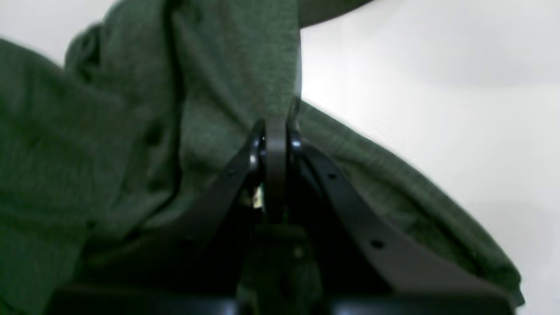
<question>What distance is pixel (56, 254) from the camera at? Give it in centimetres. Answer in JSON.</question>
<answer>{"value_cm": 16}</answer>
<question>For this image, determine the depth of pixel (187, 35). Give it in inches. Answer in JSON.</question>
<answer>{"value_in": 5}</answer>
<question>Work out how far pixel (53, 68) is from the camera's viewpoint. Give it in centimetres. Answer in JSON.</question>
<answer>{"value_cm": 15}</answer>
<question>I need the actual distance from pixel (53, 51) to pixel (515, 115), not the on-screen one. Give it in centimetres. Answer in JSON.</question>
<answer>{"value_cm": 29}</answer>
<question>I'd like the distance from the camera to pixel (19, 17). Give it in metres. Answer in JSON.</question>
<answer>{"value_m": 0.17}</answer>
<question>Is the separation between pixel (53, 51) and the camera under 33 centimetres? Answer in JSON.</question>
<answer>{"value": true}</answer>
